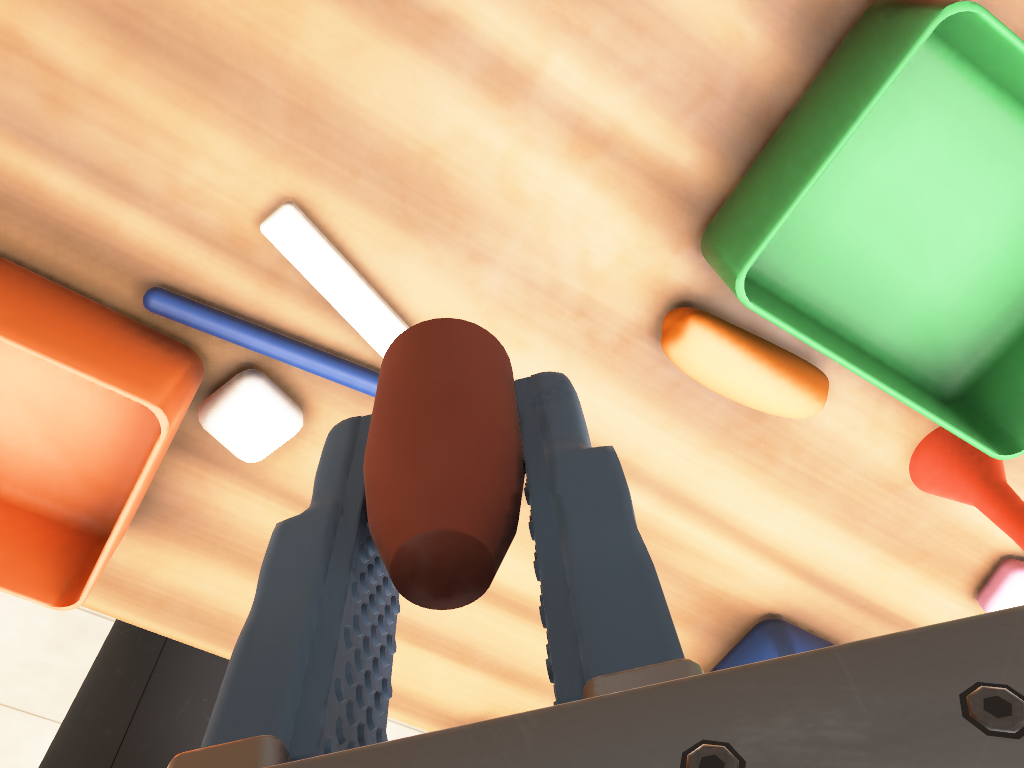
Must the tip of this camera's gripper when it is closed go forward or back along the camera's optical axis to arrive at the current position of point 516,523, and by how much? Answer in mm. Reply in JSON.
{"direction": "back", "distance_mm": 37}

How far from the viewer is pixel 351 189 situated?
32.4 cm

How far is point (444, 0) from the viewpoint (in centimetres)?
29.4

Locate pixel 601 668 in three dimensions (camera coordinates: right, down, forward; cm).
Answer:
(0.9, 3.0, 8.4)

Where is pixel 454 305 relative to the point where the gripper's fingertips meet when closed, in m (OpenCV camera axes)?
(-0.015, -0.045, 0.196)

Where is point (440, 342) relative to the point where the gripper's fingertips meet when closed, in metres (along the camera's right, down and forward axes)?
(-0.003, -0.018, -0.013)

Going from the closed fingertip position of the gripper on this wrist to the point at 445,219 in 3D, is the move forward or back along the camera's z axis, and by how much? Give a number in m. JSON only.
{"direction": "forward", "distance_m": 0.178}

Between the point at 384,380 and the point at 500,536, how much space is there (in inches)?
1.65

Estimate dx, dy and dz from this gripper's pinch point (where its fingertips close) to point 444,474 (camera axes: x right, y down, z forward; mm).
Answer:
(1, 2, -44)

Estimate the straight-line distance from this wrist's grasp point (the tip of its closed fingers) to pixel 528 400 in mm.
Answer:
21

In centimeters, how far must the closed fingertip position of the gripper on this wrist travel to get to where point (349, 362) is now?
21.0

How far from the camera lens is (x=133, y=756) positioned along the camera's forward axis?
60.2 cm

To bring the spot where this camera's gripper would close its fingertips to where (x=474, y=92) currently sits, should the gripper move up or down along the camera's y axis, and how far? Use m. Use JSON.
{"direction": "up", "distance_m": 0.124}

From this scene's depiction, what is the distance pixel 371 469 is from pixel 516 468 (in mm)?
22

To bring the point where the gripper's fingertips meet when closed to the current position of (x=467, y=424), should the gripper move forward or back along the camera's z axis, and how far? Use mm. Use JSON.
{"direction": "back", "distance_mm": 36}

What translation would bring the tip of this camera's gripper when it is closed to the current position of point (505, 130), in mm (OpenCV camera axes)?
(8, -111, 163)

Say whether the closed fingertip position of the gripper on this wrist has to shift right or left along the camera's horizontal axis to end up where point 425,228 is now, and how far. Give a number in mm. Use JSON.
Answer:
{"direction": "left", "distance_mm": 26}

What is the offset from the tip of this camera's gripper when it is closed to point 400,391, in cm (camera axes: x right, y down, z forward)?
(-0.8, -0.9, -2.5)

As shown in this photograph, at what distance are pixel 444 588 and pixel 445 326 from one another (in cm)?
5.7

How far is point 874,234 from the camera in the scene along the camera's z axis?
0.343 metres
